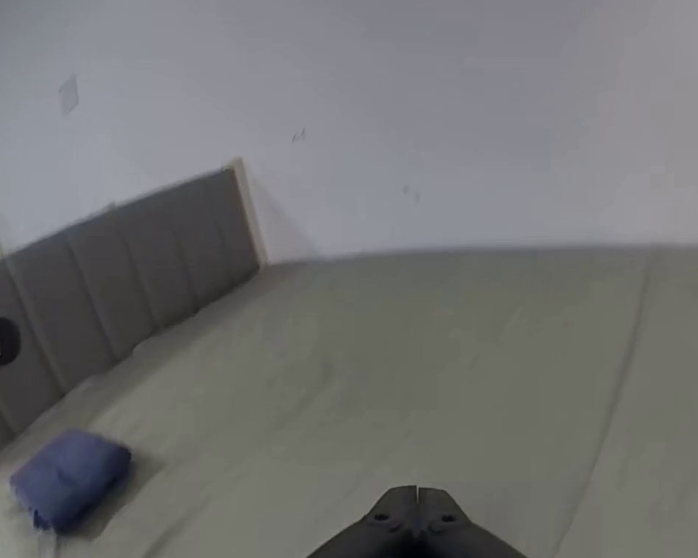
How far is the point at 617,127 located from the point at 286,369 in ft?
3.009

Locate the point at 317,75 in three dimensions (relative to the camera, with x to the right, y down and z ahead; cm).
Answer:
(-10.8, -60.2, 116.5)

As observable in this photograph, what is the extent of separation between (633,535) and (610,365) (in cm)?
28.3

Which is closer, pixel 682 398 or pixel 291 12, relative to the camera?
pixel 682 398

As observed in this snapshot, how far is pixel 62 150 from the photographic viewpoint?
79.04 inches

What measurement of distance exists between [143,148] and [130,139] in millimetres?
102

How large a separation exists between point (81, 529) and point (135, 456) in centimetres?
15.4

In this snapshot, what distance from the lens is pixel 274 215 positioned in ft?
4.703

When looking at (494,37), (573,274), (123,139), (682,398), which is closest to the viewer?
(682,398)

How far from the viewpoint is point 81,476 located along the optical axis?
48.7 cm

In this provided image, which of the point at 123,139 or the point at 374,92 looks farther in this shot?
the point at 123,139

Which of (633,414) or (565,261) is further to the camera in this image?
(565,261)

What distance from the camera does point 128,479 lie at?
1.702ft

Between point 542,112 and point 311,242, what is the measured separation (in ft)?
2.686

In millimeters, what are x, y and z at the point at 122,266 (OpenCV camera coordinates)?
(-592, -43, 1010)

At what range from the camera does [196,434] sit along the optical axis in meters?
0.590

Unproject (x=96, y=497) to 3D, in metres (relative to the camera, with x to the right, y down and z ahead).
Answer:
(-0.367, 0.291, 0.476)

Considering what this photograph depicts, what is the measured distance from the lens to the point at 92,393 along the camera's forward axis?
82.6 centimetres

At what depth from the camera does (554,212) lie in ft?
3.239

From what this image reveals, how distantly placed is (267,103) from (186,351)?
818mm

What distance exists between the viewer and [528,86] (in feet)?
2.969

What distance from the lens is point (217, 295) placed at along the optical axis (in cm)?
128.9

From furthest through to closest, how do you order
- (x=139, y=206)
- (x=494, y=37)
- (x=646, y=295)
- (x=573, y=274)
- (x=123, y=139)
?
(x=123, y=139) > (x=139, y=206) > (x=494, y=37) > (x=573, y=274) > (x=646, y=295)
